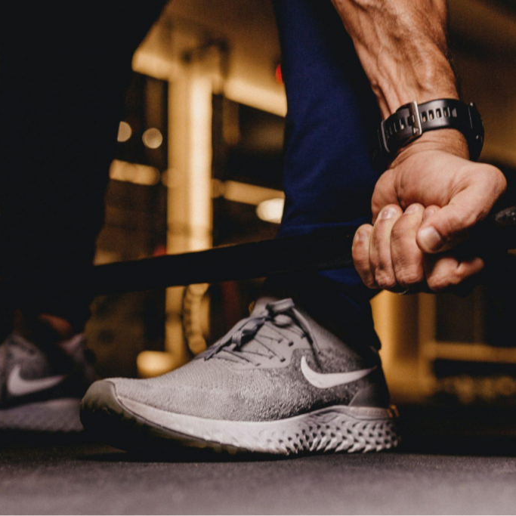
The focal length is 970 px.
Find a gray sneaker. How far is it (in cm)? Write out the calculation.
Location: (255, 393)
Edges: (81, 408), (385, 384)
Apparent size = √((385 − 81)² + (408 − 384)²) = 305 px
Real size ≈ 26.0 cm
Depth = focal length × real size / apparent size = 970 × 26.0 / 305 = 82.7 cm
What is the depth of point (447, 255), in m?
0.73
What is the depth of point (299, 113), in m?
0.93
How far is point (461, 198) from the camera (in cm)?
71.7
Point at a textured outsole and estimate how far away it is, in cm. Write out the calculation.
Location: (234, 432)
Edges: (81, 418), (399, 440)
Apparent size = √((399 − 81)² + (440 − 418)²) = 319 px
Real size ≈ 25.7 cm
Depth = focal length × real size / apparent size = 970 × 25.7 / 319 = 78.1 cm
